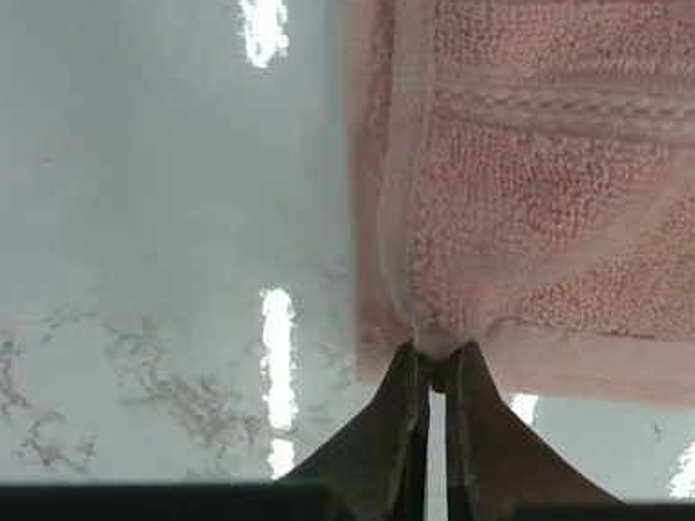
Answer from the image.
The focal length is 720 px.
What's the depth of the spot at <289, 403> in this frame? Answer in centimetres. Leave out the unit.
17.5

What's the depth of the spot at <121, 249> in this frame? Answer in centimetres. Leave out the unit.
15.2

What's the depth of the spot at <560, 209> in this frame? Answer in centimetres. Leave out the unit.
13.0

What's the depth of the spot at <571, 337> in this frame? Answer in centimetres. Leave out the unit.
14.9

